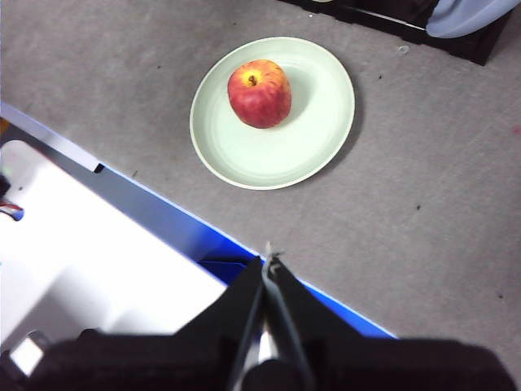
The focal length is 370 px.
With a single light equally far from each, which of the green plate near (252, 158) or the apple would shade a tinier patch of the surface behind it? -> the apple
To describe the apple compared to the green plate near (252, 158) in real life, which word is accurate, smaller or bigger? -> smaller
